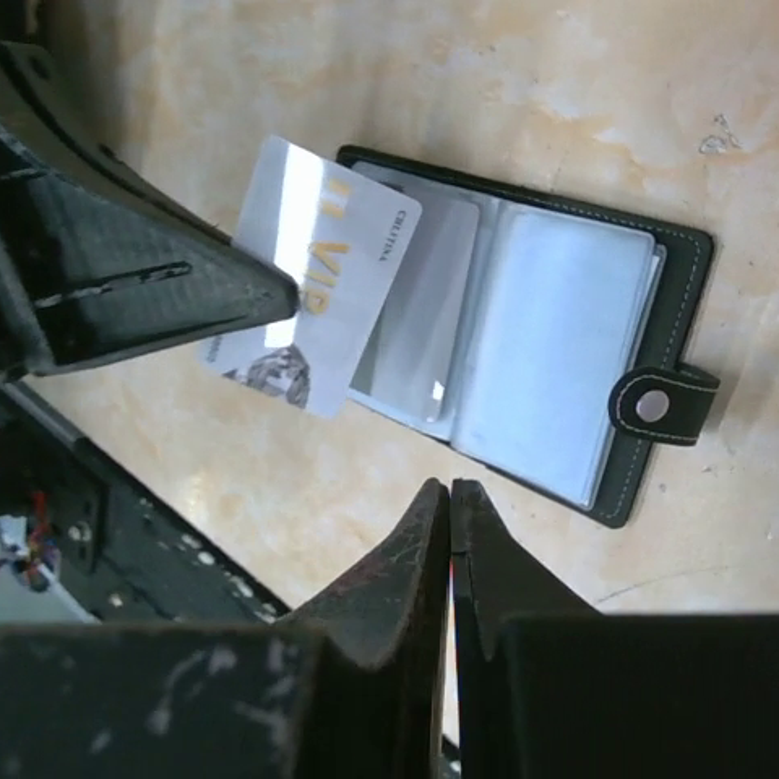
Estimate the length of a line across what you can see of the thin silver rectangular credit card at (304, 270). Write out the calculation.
Physical span ≈ 8.3 cm
Edges: (255, 388), (347, 170)
Span in the image = sqrt((347 - 255)^2 + (388 - 170)^2) = 237 px
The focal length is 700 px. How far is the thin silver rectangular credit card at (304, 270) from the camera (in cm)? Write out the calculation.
Depth = focal length * physical span / span in the image = 700 * 8.3 / 237 = 24.5 cm
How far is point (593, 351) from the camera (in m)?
0.235
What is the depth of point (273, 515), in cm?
35.9
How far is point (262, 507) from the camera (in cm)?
36.3
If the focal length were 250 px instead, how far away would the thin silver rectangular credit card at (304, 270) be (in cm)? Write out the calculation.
Depth = focal length * physical span / span in the image = 250 * 8.3 / 237 = 8.8 cm
